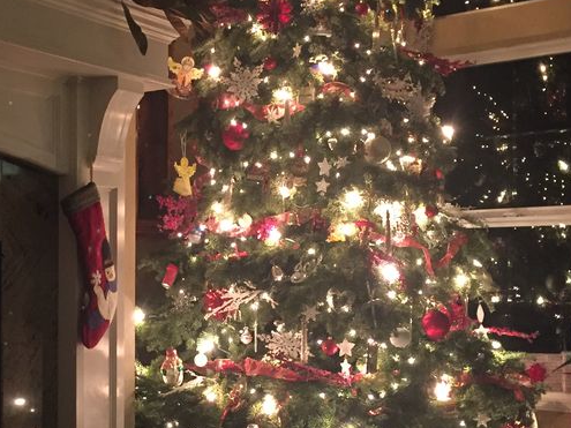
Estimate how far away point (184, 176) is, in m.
4.074
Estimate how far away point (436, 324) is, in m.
3.459
